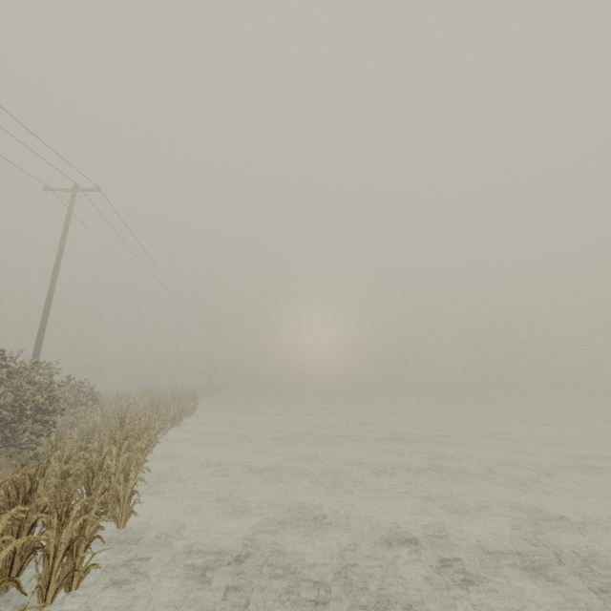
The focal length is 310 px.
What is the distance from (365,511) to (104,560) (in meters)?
5.17

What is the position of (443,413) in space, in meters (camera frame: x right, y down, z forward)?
(12.55, 9.86, 27.80)

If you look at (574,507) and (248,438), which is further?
(248,438)

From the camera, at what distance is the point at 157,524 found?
21.1 feet

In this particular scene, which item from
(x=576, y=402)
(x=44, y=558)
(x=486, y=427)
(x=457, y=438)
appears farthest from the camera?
(x=576, y=402)

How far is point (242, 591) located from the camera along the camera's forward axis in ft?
14.5

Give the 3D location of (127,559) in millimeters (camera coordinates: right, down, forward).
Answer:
(-3026, 4323, 5191)

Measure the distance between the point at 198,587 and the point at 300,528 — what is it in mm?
2343

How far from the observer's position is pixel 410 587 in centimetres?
452

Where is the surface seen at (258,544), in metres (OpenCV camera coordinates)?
(-0.88, 4.44, 5.67)

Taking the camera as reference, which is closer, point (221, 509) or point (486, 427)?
point (221, 509)

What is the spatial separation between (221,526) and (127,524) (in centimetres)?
199

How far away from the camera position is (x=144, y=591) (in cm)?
443

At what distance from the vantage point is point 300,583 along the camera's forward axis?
15.1 ft

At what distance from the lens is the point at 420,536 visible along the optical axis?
19.6 ft

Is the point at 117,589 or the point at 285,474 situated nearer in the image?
the point at 117,589

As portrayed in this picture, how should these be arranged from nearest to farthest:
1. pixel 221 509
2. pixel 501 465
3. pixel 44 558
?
1. pixel 44 558
2. pixel 221 509
3. pixel 501 465

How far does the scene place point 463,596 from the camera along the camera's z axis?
171 inches
